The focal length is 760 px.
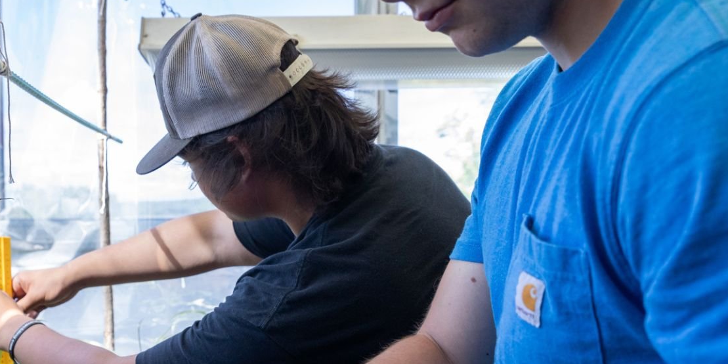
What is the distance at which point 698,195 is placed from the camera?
0.45 meters

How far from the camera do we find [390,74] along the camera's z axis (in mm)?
1684

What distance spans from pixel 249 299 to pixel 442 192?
1.18 feet

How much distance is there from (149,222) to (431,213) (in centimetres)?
117

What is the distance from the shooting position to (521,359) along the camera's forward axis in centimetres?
68

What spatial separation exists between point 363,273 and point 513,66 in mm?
842

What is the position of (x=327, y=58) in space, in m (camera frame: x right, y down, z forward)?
(-0.08, -0.26, 1.62)

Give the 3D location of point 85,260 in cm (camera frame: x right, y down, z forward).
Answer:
(-56, 16, 148)

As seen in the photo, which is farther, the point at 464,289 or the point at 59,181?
the point at 59,181

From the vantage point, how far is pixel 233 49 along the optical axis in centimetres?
114

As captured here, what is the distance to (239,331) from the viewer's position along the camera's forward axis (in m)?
1.02

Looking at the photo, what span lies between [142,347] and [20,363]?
1.04 meters

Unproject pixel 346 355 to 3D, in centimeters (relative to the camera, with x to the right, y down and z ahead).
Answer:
(-3, 24, 107)

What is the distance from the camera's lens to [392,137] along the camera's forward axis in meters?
2.17

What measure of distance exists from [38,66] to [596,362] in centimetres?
164

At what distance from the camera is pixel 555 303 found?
2.02ft

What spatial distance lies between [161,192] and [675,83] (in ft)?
5.83

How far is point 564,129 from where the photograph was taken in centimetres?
65

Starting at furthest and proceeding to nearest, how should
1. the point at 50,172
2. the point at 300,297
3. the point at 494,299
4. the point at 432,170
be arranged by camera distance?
the point at 50,172 > the point at 432,170 > the point at 300,297 > the point at 494,299

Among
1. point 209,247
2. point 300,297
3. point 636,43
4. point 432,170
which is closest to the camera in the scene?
point 636,43

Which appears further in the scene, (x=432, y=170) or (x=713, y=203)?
(x=432, y=170)

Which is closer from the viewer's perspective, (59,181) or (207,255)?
(207,255)

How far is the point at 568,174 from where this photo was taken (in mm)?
609
